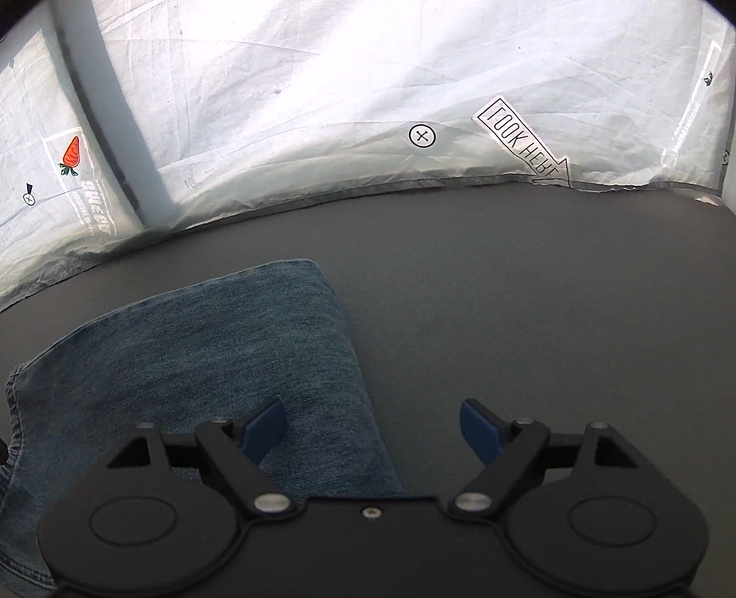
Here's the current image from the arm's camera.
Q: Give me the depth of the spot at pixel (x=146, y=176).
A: 321 mm
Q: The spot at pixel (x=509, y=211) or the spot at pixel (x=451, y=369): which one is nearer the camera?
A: the spot at pixel (x=451, y=369)
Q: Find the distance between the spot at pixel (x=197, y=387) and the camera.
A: 171 mm
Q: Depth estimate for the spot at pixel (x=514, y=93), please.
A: 300 mm
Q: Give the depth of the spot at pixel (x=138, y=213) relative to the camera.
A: 357 mm
